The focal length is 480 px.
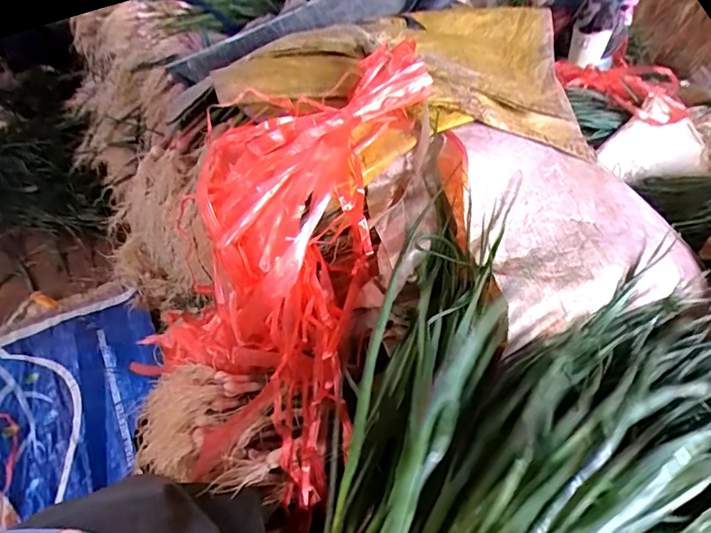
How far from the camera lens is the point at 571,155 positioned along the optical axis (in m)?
0.698

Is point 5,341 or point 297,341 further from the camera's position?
point 5,341

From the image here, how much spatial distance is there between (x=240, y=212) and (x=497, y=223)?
0.926 feet

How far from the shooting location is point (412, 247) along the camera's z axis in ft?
1.704

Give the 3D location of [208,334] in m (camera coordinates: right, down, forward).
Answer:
(-0.155, 0.072, 0.505)

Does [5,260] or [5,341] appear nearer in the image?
[5,341]

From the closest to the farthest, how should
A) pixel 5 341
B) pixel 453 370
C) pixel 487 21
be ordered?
pixel 453 370 → pixel 487 21 → pixel 5 341

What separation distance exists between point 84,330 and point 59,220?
0.352 m

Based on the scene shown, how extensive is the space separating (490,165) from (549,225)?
0.345 feet

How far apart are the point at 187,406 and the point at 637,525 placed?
360 mm

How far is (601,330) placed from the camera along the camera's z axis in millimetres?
527

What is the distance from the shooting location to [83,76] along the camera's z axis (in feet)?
2.946

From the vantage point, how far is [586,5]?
1725 mm

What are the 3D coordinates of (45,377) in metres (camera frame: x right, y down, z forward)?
(-0.545, 0.196, 0.843)

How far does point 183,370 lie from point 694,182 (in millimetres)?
1129

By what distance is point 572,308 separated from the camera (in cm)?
50.8

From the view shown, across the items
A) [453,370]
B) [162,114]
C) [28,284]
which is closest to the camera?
[453,370]

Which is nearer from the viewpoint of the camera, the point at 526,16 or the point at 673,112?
the point at 526,16

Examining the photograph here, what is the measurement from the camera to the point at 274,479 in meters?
0.437

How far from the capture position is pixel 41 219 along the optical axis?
3.647 feet

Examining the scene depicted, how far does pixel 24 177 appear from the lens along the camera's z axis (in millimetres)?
1077

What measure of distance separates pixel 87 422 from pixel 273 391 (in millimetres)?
534

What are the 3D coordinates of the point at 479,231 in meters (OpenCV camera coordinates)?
(0.132, -0.037, 0.512)
